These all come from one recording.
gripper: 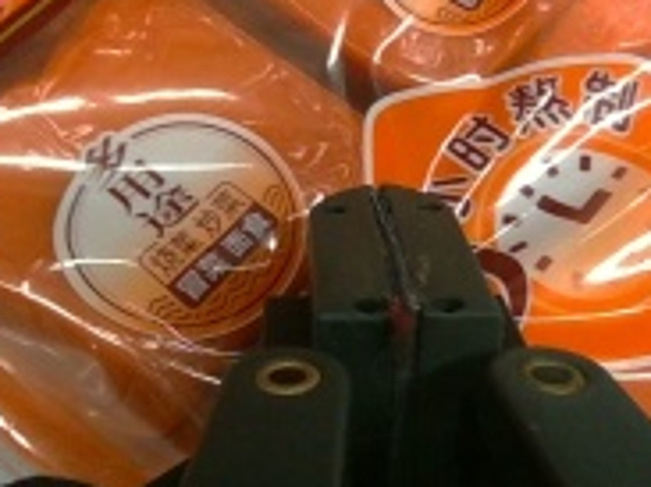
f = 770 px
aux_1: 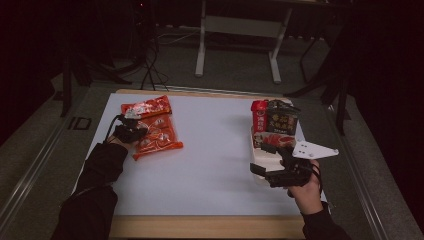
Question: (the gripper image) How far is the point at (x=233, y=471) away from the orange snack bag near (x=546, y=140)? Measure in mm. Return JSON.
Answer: {"answer_mm": 76}

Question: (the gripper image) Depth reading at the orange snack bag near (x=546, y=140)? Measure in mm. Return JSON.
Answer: {"answer_mm": 115}

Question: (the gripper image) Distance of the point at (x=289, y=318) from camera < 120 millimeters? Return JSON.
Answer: {"answer": true}

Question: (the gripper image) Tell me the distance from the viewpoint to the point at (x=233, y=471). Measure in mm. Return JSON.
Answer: {"answer_mm": 60}

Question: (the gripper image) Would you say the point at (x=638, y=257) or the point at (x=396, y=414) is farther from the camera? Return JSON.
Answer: {"answer": "point at (x=638, y=257)"}

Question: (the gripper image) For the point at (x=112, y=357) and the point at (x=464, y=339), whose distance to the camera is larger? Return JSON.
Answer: {"answer": "point at (x=112, y=357)"}

